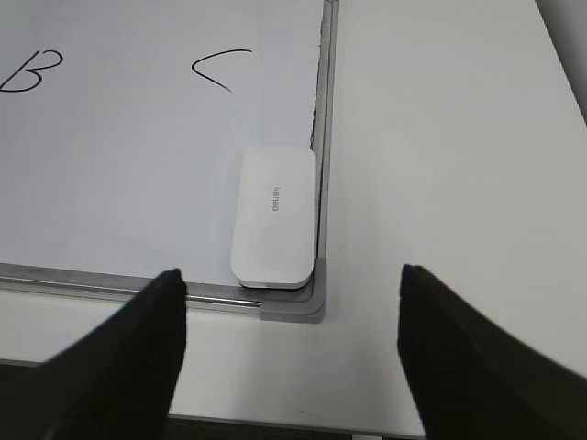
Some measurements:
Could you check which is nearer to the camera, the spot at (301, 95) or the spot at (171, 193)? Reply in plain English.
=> I'd say the spot at (171, 193).
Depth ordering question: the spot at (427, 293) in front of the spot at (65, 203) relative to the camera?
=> Yep
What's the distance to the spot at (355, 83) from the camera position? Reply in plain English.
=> The spot at (355, 83) sits about 49.0cm away.
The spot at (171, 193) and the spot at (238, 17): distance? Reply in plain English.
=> About 26.6cm.
